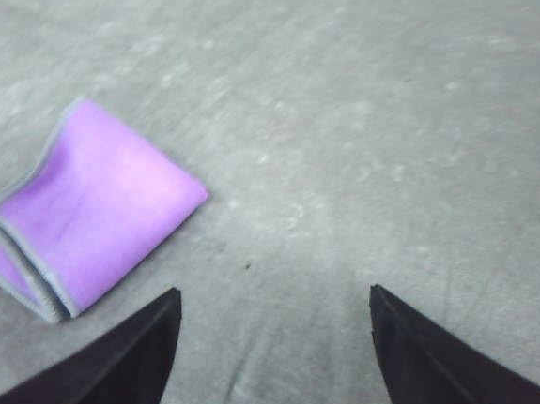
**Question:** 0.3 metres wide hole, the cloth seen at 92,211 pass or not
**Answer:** yes

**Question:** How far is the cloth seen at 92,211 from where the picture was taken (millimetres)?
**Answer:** 315

